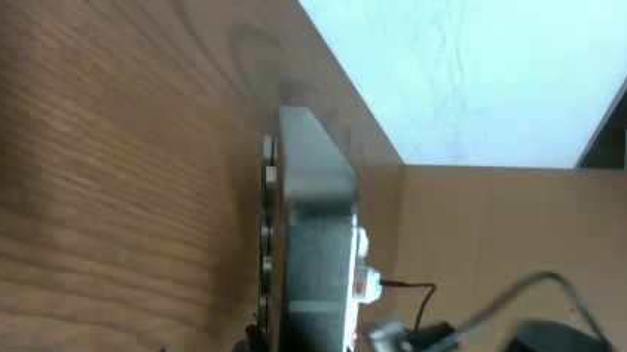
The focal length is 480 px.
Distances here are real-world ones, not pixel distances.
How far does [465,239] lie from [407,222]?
133mm

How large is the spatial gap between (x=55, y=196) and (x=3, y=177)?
3.0 centimetres

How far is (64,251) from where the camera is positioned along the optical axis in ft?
0.827

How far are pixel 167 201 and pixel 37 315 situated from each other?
114mm

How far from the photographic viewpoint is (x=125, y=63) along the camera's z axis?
0.291 metres

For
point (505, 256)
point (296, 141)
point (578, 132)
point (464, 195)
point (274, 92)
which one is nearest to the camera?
point (296, 141)

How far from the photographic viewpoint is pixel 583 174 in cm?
98.9

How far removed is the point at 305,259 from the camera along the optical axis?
0.067 meters

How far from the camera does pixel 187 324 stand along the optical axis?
35.8 centimetres

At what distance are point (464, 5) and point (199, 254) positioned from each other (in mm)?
360

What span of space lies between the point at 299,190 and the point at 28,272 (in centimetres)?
22.0

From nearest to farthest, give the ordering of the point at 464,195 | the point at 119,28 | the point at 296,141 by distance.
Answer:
the point at 296,141, the point at 119,28, the point at 464,195

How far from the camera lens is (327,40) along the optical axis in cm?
60.6

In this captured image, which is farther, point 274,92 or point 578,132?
point 578,132

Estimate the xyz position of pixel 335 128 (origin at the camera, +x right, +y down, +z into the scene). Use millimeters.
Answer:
(29, -64, 661)

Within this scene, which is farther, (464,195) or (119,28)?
(464,195)

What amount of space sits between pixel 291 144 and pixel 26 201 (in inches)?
7.83

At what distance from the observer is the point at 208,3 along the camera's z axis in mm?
369

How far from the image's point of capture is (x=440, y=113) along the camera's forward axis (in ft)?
2.616

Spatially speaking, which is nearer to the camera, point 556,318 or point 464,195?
point 556,318

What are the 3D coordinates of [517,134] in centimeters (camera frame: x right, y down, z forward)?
(35.6, -7.2, 84.7)

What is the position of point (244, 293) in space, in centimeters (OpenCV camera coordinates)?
(-6.3, 10.8, 43.9)

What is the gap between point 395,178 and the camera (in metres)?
1.050
